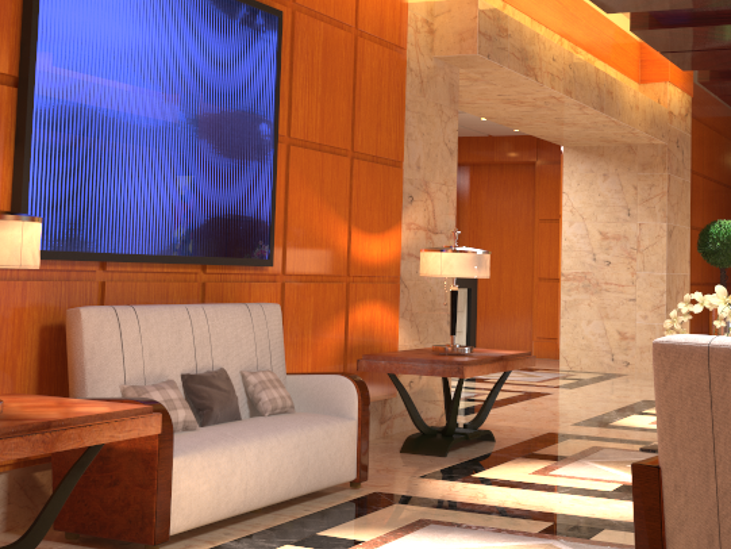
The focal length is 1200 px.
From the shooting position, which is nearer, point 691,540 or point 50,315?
point 691,540

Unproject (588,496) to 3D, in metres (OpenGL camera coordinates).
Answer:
(1.15, -1.14, -6.25)

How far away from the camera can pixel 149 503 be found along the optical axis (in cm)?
475

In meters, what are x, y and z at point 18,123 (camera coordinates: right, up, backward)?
(-1.44, 0.63, -4.98)

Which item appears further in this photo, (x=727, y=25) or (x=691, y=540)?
(x=727, y=25)

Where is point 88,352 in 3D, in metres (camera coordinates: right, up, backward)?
(-1.15, -0.32, -5.07)

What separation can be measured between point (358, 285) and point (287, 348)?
95 centimetres

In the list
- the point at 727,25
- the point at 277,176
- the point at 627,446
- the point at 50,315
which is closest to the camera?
the point at 50,315

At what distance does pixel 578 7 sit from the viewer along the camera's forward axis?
12.1 meters

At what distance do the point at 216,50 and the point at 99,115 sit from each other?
39.7 inches

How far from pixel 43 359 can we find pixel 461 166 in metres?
12.4

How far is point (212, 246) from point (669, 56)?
6.68m

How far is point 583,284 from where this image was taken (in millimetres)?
14650

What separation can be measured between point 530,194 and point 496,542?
1193cm

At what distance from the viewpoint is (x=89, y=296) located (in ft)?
17.9

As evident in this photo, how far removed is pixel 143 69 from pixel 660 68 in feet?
32.2

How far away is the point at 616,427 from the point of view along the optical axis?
29.9 ft

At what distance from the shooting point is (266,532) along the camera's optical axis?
207 inches

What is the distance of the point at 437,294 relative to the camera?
9045 mm

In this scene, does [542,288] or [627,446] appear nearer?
[627,446]

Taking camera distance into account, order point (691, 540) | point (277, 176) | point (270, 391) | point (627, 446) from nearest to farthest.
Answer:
point (691, 540), point (270, 391), point (277, 176), point (627, 446)

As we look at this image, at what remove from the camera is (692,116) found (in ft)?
55.9

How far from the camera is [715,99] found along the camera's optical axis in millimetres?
18565
